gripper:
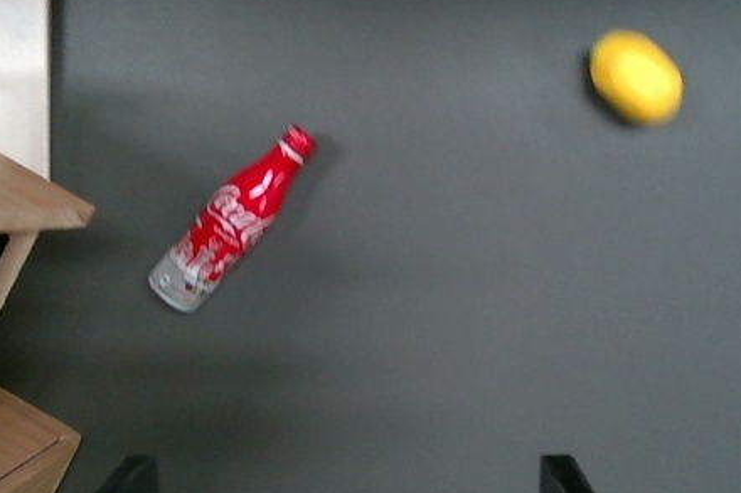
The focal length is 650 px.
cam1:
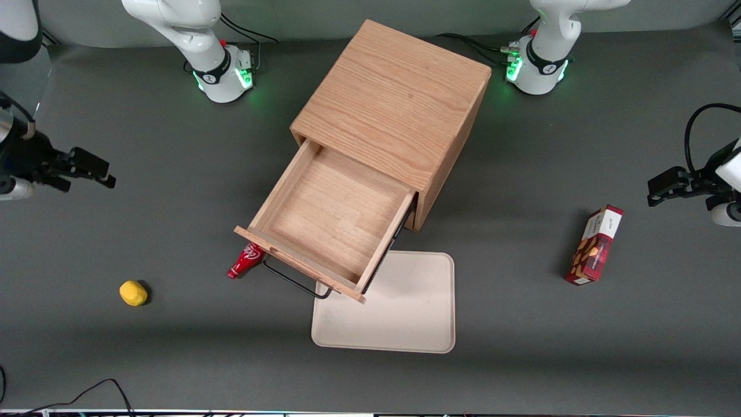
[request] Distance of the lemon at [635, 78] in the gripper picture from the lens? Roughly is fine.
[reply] 524mm
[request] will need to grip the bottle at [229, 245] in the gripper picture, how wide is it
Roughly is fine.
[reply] 55mm
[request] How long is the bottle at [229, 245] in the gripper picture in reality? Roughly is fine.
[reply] 194mm
